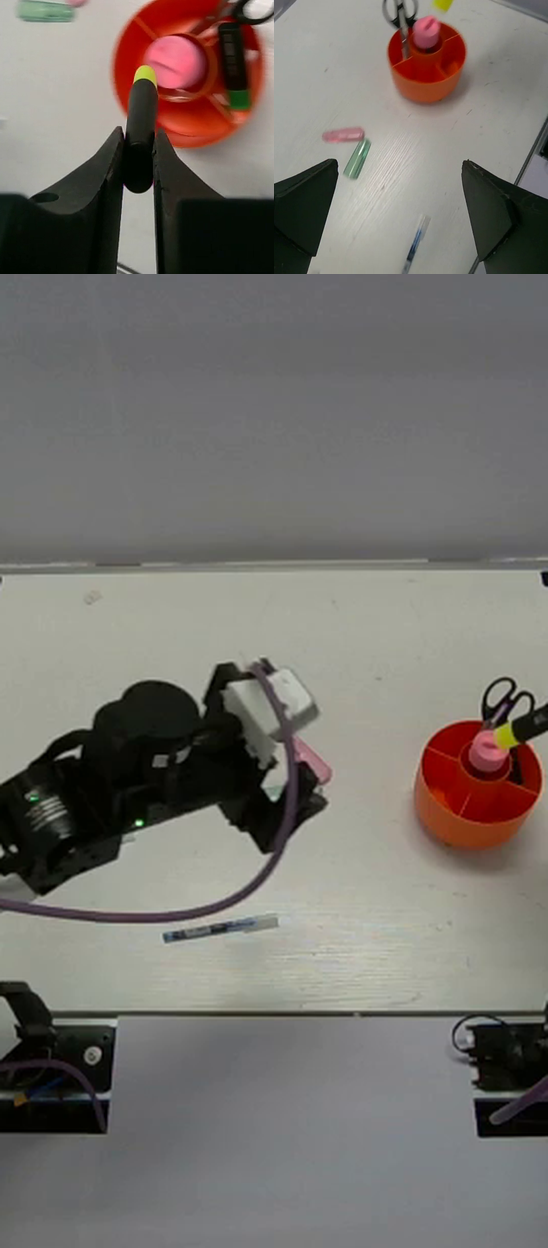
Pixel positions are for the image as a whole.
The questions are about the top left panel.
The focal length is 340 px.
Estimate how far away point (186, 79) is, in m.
0.264
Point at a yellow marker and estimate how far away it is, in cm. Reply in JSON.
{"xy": [142, 100], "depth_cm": 16.9}
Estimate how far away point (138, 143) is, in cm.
13.2
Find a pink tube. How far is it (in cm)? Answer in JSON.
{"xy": [174, 61], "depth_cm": 25.9}
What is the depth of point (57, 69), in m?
0.470
